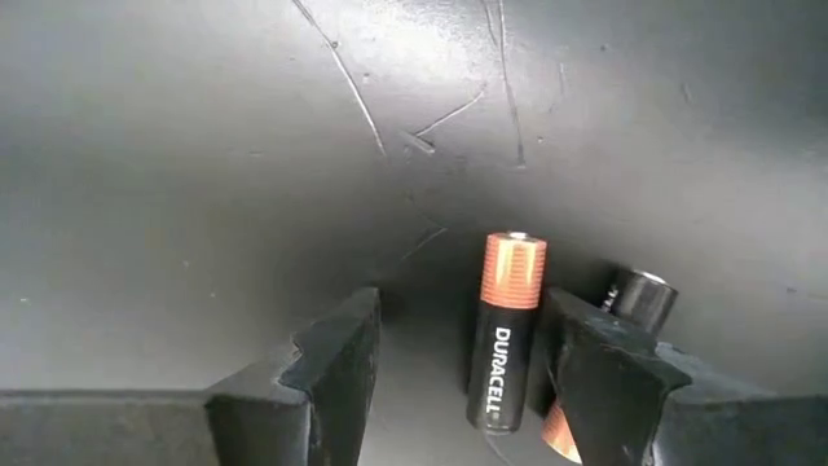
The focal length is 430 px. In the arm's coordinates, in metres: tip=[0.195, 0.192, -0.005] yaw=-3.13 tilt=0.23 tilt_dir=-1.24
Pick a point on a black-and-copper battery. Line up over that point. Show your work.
Black-and-copper battery: at (507, 277)
Going straight down, the gripper lands at: (458, 297)
Gap right in the picture ≈ 0.012 m
Gap up in the picture ≈ 0.009 m
Picture right, in the arm's axes = (cos(yaw), sin(yaw)) = (cos(-3.13), sin(-3.13)) = (-1.000, -0.012)
Picture up, in the arm's axes = (-sin(yaw), cos(yaw)) = (0.012, -1.000)
Move = gap right * picture right + gap up * picture up = 0.012 * (-1.000, -0.012) + 0.009 * (0.012, -1.000) = (-0.012, -0.009) m
Target = tip + move = (0.195, 0.192) + (-0.012, -0.009) = (0.183, 0.183) m
Length of the move = sqrt((-0.012)^2 + (-0.009)^2) = 0.015 m
Lined up before moving (within 0.02 m)? 0.015 < 0.02, so yes
